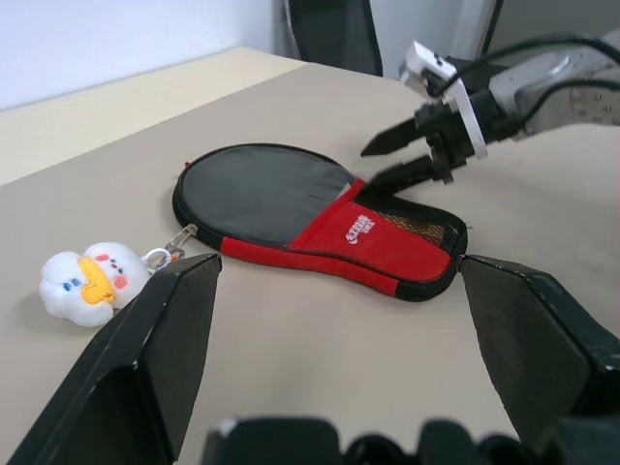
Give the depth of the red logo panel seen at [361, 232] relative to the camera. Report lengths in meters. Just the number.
0.325
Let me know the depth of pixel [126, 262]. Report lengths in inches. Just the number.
9.5
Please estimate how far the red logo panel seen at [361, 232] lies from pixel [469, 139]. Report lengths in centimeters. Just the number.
12.2
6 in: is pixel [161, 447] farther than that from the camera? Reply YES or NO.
NO
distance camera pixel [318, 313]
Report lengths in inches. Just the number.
10.8
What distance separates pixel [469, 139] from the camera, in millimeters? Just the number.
323
